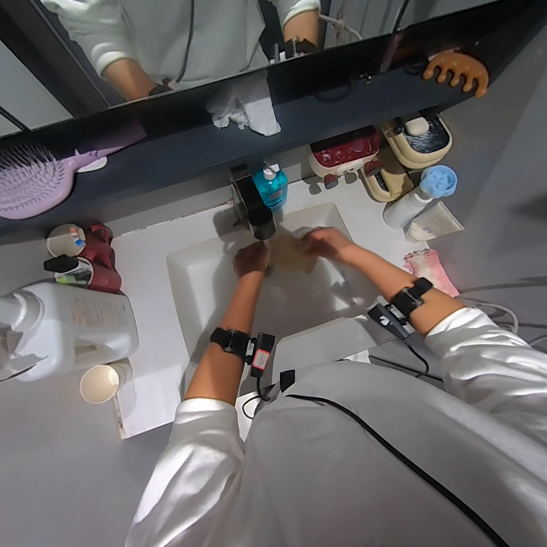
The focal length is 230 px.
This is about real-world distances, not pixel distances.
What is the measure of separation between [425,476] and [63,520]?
53.4 centimetres

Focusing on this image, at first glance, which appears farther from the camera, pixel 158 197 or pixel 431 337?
pixel 158 197

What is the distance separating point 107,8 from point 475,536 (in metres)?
0.809

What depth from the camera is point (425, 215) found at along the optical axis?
0.565 metres

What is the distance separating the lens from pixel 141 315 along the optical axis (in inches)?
24.15

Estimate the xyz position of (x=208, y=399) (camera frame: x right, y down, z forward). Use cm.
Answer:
(-9.0, 17.4, 32.1)

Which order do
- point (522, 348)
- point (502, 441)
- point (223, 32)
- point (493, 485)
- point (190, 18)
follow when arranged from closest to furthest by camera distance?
1. point (493, 485)
2. point (502, 441)
3. point (522, 348)
4. point (190, 18)
5. point (223, 32)

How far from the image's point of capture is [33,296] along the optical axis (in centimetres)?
38.3

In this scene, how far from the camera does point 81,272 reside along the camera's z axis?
1.768ft

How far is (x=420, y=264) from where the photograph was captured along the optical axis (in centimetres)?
61.6

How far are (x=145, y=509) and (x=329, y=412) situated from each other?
219 mm

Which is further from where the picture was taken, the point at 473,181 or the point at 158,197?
the point at 158,197

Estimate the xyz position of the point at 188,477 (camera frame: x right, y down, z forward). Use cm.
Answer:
(-8.4, 20.3, 23.2)

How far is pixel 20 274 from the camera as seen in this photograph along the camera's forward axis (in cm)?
45.4

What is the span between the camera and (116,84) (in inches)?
18.43

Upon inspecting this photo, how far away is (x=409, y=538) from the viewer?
16.5 centimetres

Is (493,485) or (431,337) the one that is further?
(431,337)

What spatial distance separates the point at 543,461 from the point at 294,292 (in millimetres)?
572

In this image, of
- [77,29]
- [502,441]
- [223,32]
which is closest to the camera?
[502,441]

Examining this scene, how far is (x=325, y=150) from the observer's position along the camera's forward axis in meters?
0.516

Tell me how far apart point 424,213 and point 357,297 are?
28.4 cm

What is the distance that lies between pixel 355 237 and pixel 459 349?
1.332 feet

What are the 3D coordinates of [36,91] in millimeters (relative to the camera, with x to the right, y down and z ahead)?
(-640, -491, 630)
